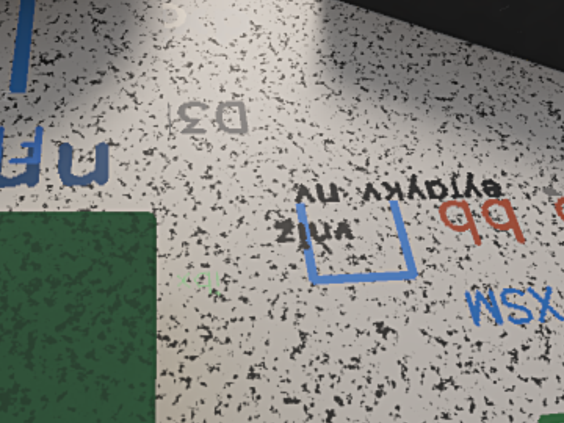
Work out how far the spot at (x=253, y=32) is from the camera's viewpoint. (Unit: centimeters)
About 26.3 centimeters
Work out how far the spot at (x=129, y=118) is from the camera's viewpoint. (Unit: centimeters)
About 23.1 centimeters
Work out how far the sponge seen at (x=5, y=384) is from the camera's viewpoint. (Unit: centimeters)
About 13.8 centimeters
